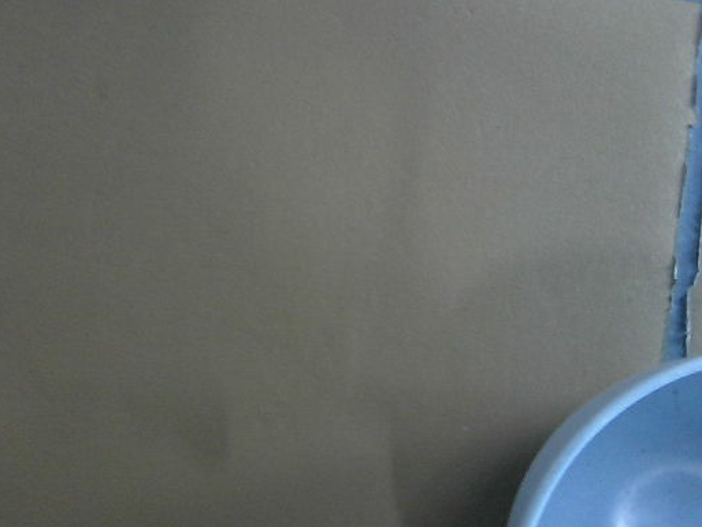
How far would I have to move to get from the blue bowl at pixel (678, 493) to pixel (233, 69) in a straight line? A rough figure will do.
19 centimeters.
What's the depth to pixel (80, 253)? A rough figure will do.
20 centimeters.
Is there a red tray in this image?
No.
please estimate depth for pixel (550, 160)
A rough figure will do.
20 centimeters.
